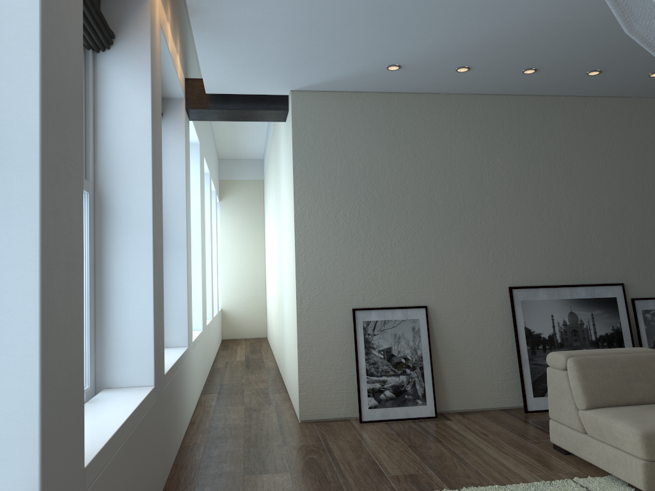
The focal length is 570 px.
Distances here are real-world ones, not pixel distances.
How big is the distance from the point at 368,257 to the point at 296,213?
2.55 ft

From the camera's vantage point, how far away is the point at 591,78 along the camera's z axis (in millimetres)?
5105

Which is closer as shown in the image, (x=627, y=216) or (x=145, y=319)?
(x=145, y=319)

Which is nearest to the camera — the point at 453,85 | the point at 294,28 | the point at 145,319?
the point at 145,319

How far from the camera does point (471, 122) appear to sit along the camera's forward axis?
5.43 m

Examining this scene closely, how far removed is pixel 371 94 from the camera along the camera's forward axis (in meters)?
5.30

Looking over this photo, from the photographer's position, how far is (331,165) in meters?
5.21

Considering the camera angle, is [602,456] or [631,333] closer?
[602,456]

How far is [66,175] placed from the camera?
1.71 m

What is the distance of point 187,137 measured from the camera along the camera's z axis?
551 centimetres

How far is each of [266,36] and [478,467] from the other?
3285 millimetres

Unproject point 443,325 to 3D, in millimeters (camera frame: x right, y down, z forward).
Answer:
(1078, 746, 5269)

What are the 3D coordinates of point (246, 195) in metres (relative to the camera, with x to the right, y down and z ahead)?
(-1.79, -1.11, 12.53)

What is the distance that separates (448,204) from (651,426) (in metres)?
2.66

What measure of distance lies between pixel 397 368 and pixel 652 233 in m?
2.92

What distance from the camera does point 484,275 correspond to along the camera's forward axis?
5354 mm

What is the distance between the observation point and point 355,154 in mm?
5246

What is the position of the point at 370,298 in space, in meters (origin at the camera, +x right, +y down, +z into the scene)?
(0.39, 0.48, 5.19)

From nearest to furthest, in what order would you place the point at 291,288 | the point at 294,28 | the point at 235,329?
the point at 294,28, the point at 291,288, the point at 235,329

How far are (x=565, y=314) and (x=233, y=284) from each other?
8215 millimetres

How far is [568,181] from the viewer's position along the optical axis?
218 inches

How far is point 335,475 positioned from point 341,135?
2959mm
